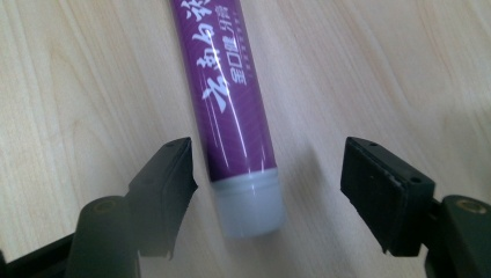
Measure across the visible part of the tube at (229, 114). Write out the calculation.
Actual size ≈ 2.7 cm
Edge pixels: (197, 121), (263, 107)
Apparent size = √((263 − 197)² + (121 − 107)²) = 67 px
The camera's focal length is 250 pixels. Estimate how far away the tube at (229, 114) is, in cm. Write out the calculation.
Depth = focal length × actual size / apparent size = 250 × 2.7 / 67 = 10.1 cm
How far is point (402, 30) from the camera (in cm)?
14.0
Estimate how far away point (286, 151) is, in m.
0.13
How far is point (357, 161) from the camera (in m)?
0.09
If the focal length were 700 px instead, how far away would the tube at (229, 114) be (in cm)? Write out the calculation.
Depth = focal length × actual size / apparent size = 700 × 2.7 / 67 = 28.2 cm
